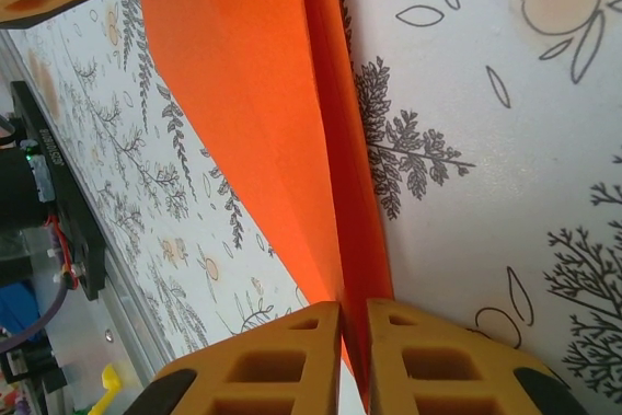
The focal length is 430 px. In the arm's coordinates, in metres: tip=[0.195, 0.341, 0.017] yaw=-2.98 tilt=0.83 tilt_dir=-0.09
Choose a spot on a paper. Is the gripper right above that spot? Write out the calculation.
Paper: pixel (274, 122)
Going straight down, the gripper lands at: (368, 313)
Offset right in the picture ~ -0.025 m
Offset up in the picture ~ 0.042 m
Picture right, in the arm's axes = (cos(yaw), sin(yaw)) = (cos(-2.98), sin(-2.98)) = (-0.987, -0.161)
Picture up, in the arm's axes = (-sin(yaw), cos(yaw)) = (0.161, -0.987)
Move = offset right * picture right + offset up * picture up = -0.025 * (-0.987, -0.161) + 0.042 * (0.161, -0.987) = (0.031, -0.037) m
Target = tip + move = (0.195, 0.341) + (0.031, -0.037) = (0.226, 0.304) m
Length of the move = sqrt(0.031**2 + (-0.037)**2) = 0.048 m
Lined up (within 0.02 m)? 0.048 >= 0.02, so no
